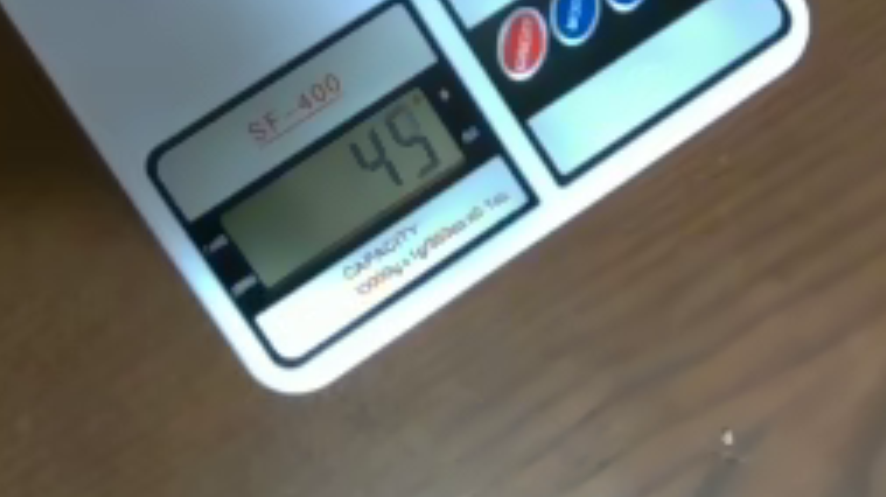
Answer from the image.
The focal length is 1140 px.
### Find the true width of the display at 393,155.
0.7 inches

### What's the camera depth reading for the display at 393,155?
9.8 inches

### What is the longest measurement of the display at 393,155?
2.0 inches

